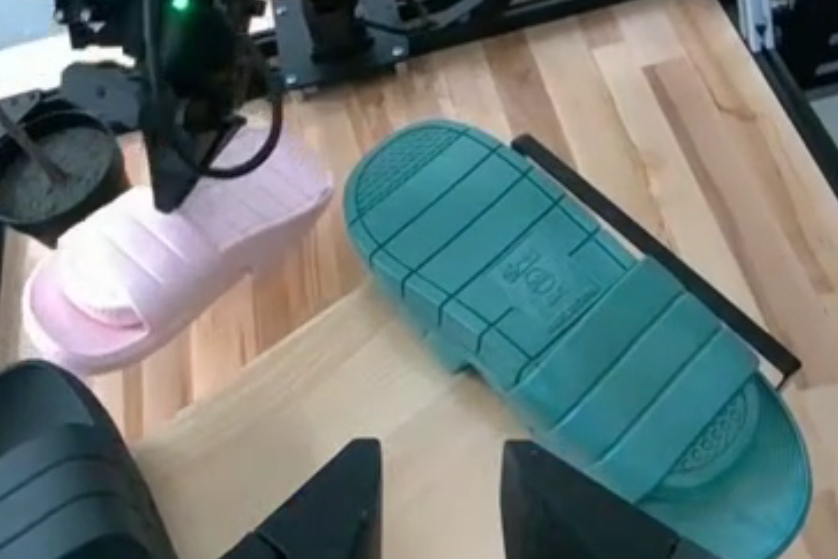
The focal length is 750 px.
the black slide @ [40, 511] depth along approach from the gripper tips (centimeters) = 18
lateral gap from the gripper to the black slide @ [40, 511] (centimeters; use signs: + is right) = -16
